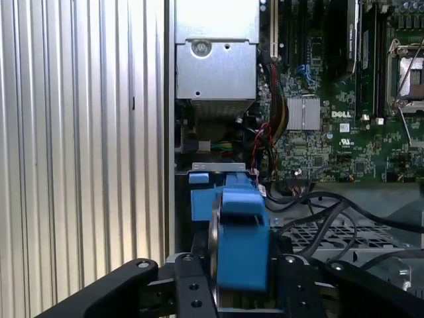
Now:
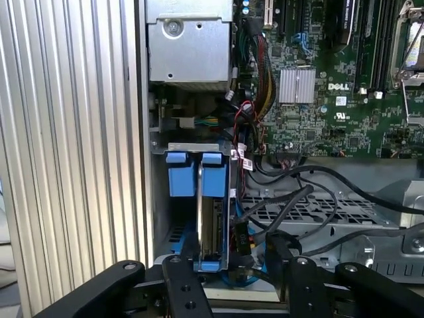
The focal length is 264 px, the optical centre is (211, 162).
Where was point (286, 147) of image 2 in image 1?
[296, 173]
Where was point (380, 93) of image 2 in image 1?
[381, 119]
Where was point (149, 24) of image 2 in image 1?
[178, 45]
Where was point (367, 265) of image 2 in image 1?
[404, 288]
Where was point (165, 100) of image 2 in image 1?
[186, 121]
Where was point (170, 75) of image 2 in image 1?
[197, 93]
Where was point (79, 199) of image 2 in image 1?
[74, 235]
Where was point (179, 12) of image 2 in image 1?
[207, 33]
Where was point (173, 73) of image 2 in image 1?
[201, 91]
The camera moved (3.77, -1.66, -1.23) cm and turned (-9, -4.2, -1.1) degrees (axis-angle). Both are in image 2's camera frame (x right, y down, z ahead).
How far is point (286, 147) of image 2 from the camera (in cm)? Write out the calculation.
Same point in image 1: (296, 173)
Lens distortion: small
With the camera's turn undone = (296, 173) rotated by (9, 4.2, 1.1) degrees = (319, 133)
Shift in x = 319 - 286 = 33 px
Pixels from centre = 319 - 211 = 108 px
Depth = (focal length * move right - pixels from centre * move ahead) / shift = (264 * 3.77 - 108 * (-1.23)) / 33 = (995.28 - (-132.84)) / 33 = 1128.12 / 33 = 34.2 cm
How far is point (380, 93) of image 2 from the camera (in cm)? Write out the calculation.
Same point in image 1: (381, 119)
Lens distortion: small
With the camera's turn undone = (381, 119) rotated by (9, 4.2, 1.1) degrees = (419, 75)
Shift in x = 419 - 380 = 39 px
Pixels from centre = 419 - 211 = 208 px
Depth = (focal length * move right - pixels from centre * move ahead) / shift = (264 * 3.77 - 208 * (-1.23)) / 39 = (995.28 - (-255.84)) / 39 = 1251.12 / 39 = 32.1 cm
